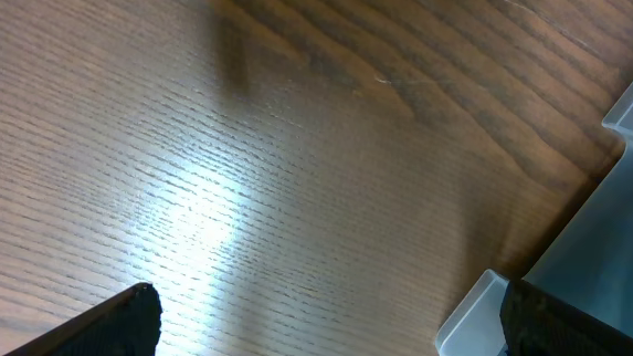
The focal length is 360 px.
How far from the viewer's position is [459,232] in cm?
20.8

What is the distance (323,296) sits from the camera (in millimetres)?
210

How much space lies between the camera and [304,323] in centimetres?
21.4

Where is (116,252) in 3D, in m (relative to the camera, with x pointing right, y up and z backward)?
(-0.103, -0.038, -0.186)

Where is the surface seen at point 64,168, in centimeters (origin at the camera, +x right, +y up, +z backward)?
(-11.9, 0.4, -16.9)

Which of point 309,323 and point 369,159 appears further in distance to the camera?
point 309,323

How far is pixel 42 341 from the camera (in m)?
0.064

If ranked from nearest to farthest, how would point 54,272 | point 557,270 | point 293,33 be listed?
1. point 293,33
2. point 54,272
3. point 557,270

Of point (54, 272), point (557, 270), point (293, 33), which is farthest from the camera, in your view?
point (557, 270)

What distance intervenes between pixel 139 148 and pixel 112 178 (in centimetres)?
2.0

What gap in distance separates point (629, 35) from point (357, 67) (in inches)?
5.77

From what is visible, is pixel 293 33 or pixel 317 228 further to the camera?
pixel 317 228

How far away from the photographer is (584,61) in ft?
0.604

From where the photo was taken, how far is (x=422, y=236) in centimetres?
20.5

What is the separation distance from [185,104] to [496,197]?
0.174 metres

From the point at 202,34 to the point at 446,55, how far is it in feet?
0.379

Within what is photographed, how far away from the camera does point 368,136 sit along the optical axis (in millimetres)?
183

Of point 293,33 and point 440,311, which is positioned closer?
point 293,33

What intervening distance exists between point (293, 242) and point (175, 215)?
0.206 feet

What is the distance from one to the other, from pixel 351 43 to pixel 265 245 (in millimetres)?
112

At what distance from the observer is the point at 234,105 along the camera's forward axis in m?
0.169

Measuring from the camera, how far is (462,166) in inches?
7.66

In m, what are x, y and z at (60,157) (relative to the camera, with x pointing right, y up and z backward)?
(-0.119, 0.010, -0.167)
